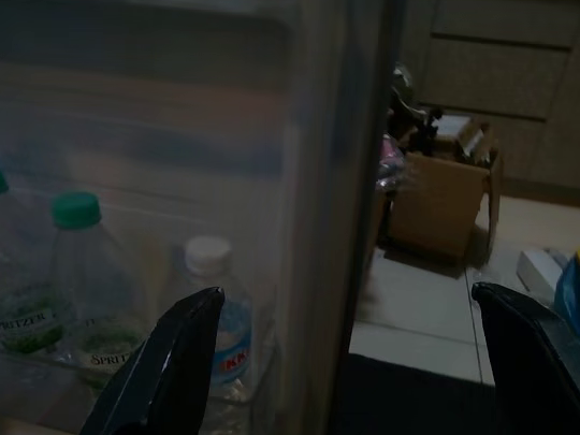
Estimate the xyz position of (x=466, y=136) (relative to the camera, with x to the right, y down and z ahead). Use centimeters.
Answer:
(44.9, -20.5, 108.9)

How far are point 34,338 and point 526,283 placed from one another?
1091 millimetres

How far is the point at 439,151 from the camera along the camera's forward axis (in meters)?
1.08

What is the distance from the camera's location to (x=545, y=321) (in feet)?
0.27

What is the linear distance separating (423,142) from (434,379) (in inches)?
22.42

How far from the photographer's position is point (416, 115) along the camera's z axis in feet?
3.75

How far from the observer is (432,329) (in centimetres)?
96.3

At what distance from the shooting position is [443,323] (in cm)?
97.5

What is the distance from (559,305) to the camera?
0.84 m

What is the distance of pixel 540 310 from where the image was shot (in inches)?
3.43

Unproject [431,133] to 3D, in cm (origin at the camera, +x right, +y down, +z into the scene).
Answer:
(35.3, -20.9, 107.6)

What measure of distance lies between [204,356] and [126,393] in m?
0.03

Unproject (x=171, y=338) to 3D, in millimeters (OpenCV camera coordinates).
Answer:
(-22, 23, 83)

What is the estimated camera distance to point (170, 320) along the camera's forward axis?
8.9 cm

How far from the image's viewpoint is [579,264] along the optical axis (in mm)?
821
